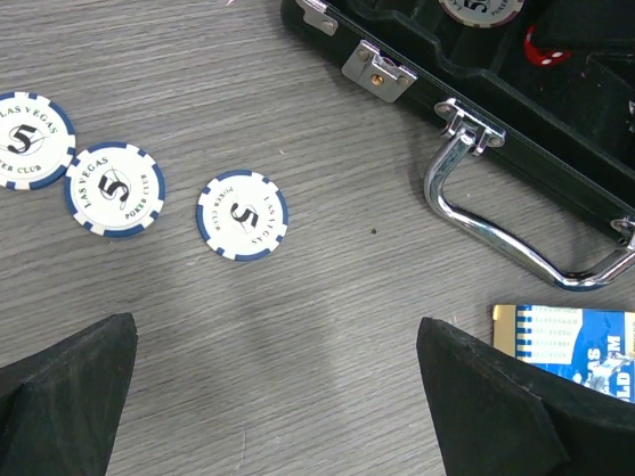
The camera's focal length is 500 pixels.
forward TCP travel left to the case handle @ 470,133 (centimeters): 9.9
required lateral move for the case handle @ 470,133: right
